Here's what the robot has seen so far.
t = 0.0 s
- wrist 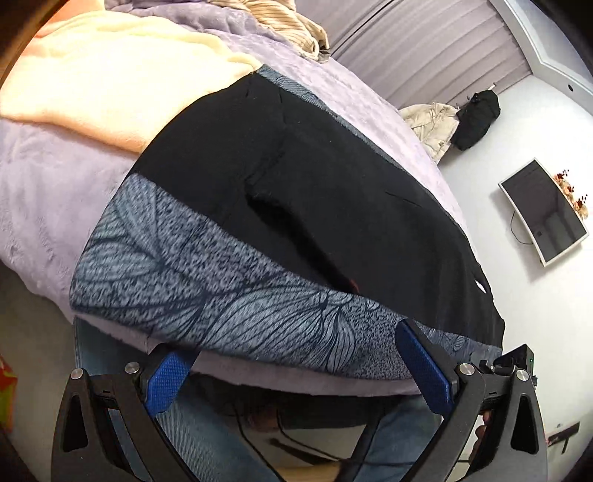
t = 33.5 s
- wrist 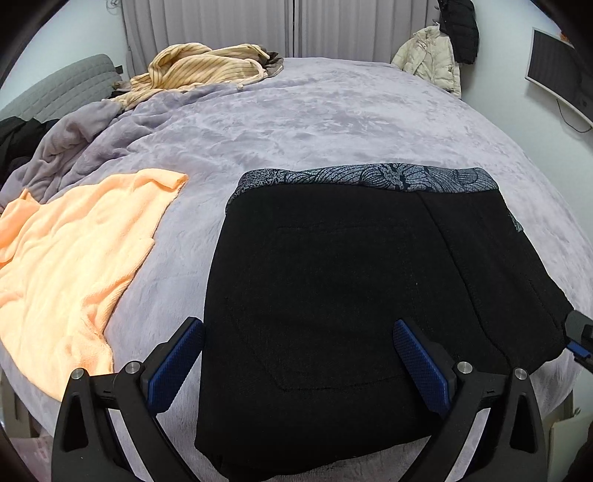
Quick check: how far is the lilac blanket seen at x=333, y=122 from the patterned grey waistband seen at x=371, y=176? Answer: 10.1 inches.
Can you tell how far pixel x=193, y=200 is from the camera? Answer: 9.6 inches.
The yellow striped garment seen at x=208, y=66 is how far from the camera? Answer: 22.4 inches.
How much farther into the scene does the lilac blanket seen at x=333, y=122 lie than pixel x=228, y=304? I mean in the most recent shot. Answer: 9.4 inches.
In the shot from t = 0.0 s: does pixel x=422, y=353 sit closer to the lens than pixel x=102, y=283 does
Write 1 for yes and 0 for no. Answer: 0
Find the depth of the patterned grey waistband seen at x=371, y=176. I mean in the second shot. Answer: 6.3 inches.
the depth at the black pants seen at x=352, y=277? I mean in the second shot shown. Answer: 4.7 inches.
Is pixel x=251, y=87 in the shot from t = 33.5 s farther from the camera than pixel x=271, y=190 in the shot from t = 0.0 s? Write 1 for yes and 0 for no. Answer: 1
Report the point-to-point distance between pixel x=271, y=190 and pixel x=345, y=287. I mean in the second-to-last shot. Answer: 2.7 inches.
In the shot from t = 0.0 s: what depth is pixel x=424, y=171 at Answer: 23.3 inches.
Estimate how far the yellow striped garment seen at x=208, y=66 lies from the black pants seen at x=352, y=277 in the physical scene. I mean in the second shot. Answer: 34.9 inches.
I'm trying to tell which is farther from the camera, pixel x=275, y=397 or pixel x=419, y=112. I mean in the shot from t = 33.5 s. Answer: Pixel x=419, y=112.
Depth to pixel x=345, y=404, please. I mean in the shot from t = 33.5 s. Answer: 3.4 inches.
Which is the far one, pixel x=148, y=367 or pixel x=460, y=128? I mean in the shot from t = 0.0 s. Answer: Pixel x=460, y=128.
